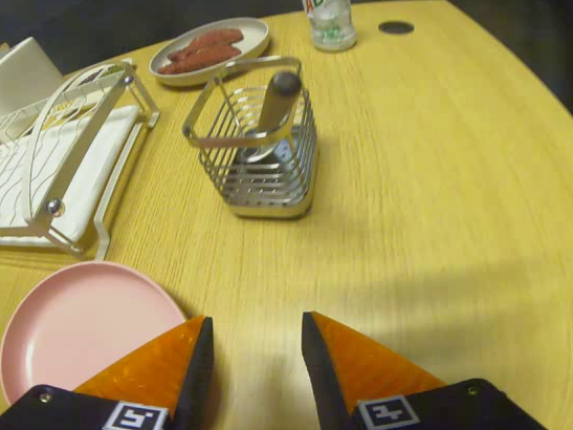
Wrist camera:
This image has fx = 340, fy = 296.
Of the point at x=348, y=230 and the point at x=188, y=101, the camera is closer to the point at x=348, y=230.
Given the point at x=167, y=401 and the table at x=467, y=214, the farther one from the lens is the table at x=467, y=214.
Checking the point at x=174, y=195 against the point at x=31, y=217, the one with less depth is the point at x=31, y=217.
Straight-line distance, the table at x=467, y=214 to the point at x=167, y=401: 24.0 cm.
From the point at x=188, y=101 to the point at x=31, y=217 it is 29.1 cm.
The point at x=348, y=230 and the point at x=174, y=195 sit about 17.0 cm from each other.
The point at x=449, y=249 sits 22.5 cm from the camera.
